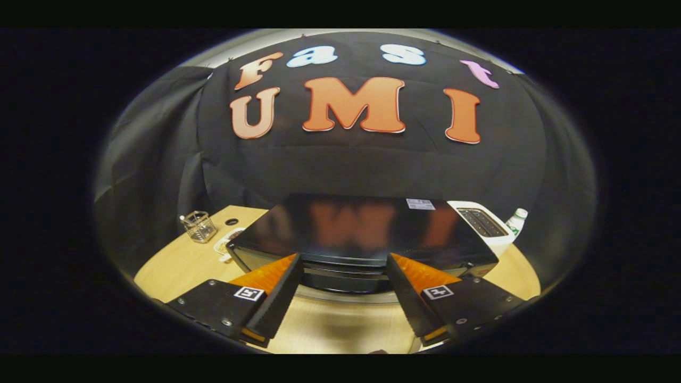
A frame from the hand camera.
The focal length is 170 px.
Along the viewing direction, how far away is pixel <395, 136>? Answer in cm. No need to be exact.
It's about 50 cm away.

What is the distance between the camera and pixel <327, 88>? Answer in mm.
I'd say 444 mm.

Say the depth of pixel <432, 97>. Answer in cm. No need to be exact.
41 cm.

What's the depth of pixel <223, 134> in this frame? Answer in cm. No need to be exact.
60 cm.

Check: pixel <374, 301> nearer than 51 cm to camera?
yes

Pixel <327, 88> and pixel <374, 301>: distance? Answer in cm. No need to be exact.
I'd say 66 cm.

